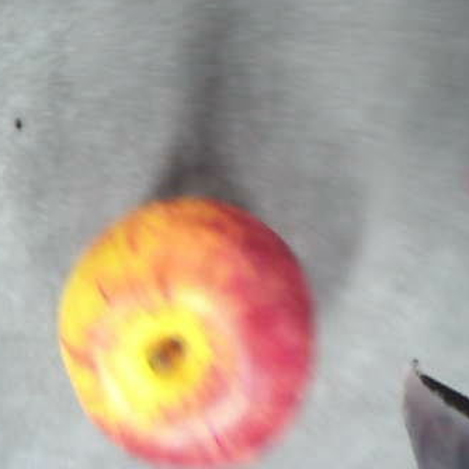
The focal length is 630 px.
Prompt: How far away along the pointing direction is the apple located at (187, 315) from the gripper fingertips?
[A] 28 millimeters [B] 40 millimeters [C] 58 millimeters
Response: A

